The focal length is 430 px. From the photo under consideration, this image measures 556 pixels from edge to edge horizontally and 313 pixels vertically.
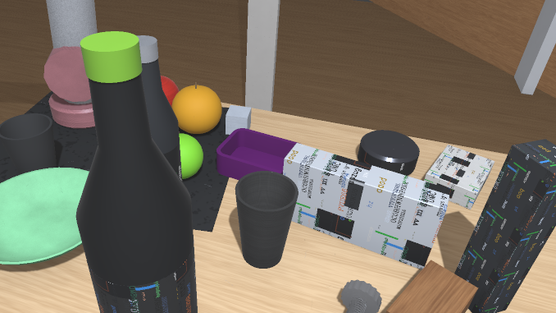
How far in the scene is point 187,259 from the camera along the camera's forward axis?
300mm

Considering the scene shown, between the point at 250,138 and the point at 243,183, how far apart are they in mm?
206

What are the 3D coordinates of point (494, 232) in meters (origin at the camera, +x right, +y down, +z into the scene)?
(0.200, 0.071, 0.421)

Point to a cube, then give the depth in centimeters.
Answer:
(237, 118), 69.3 centimeters

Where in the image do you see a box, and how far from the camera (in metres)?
(460, 174), 0.617 metres

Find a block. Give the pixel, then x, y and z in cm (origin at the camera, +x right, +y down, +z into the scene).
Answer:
[427, 310], at (14.0, 14.5, 42.3)

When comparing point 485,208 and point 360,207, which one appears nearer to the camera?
point 485,208

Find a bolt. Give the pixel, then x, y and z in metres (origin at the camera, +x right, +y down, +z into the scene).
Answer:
(357, 306), at (0.076, 0.144, 0.429)

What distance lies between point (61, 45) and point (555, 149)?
2.087ft

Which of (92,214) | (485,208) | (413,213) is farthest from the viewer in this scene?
(413,213)

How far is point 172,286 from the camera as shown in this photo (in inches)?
11.64

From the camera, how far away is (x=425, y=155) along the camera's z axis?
0.702 m

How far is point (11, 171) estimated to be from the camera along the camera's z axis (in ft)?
1.946

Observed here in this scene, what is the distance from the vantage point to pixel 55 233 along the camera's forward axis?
0.500m

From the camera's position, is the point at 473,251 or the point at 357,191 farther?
the point at 357,191

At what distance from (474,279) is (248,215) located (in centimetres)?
23.5

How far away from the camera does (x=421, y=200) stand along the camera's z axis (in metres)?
0.464

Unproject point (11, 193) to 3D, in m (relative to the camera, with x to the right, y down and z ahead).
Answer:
(-0.338, 0.047, 0.528)

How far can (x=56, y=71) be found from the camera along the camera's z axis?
0.638 meters

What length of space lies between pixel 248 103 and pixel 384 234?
6.209 feet

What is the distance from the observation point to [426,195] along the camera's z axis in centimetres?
47.0
